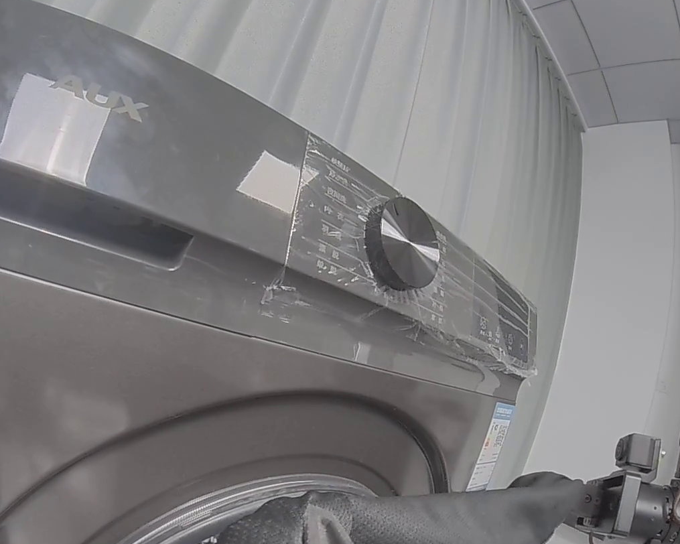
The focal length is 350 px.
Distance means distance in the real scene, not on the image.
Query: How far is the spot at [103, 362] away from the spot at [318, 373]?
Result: 11.8 cm.
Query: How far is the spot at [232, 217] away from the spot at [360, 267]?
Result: 8.4 cm.
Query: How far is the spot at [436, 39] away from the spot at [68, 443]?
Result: 155.3 cm.
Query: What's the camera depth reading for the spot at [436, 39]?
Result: 122.1 cm.
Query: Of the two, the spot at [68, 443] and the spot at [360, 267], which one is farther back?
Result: The spot at [360, 267].
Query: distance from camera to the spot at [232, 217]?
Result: 15.7 cm.
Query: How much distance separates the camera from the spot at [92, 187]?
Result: 11.6 cm.
